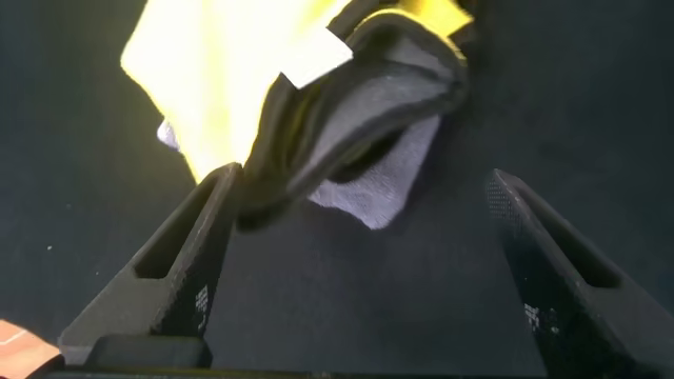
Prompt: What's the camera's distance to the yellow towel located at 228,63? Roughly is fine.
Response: 157 millimeters

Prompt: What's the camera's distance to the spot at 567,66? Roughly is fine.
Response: 222 millimeters

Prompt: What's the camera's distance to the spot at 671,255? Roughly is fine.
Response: 230 millimeters

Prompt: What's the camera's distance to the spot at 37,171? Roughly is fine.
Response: 271 millimeters

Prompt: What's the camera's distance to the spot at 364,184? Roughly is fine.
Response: 192 millimeters

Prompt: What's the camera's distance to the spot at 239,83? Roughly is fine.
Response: 156 millimeters

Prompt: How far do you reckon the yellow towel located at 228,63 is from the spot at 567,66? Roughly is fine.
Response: 213 millimeters

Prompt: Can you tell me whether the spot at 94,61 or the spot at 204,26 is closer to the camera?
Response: the spot at 204,26

